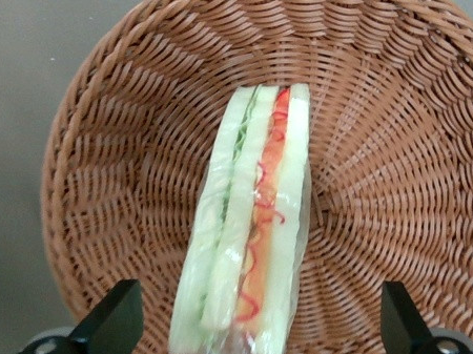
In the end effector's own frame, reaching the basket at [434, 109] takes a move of 10.3 centimeters to the right, 6.5 centimeters up and 11.1 centimeters forward.
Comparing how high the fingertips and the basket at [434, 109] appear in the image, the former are lower.
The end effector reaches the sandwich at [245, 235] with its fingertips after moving 1.0 centimeters to the left, 1.4 centimeters up and 2.2 centimeters forward.
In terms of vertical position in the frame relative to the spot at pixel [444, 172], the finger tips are further down.
